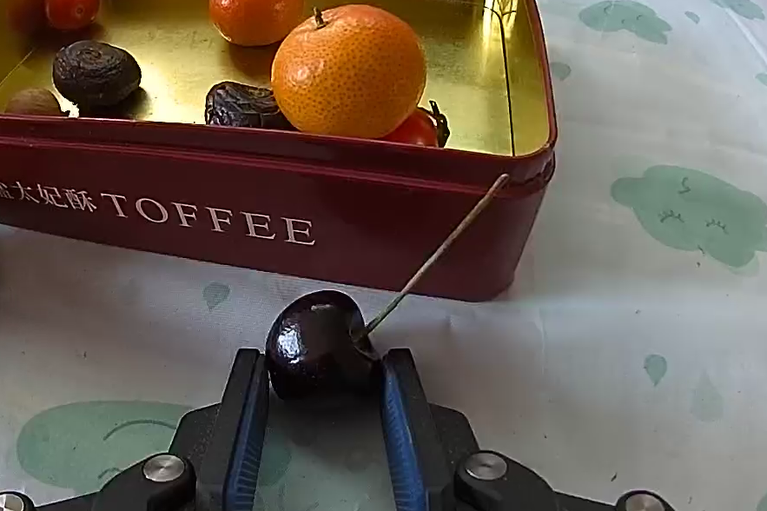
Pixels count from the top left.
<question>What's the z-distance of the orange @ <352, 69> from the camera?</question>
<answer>12.6 cm</answer>
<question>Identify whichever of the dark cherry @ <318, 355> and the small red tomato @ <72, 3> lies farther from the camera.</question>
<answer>the small red tomato</answer>
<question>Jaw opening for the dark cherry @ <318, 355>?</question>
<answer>2.3 cm</answer>
